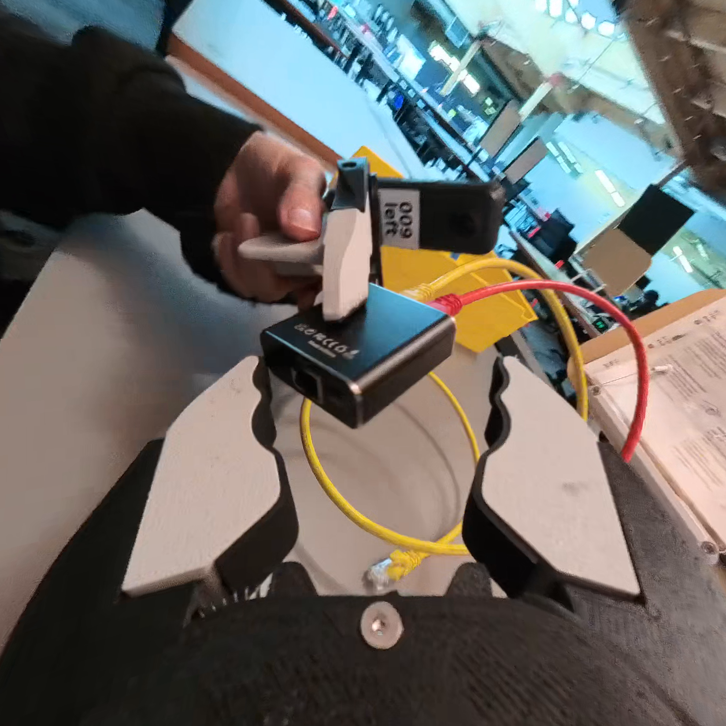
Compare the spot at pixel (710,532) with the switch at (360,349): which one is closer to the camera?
The switch at (360,349)
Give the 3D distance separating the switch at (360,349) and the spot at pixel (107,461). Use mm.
145 millimeters
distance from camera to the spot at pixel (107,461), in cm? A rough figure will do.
18 centimeters
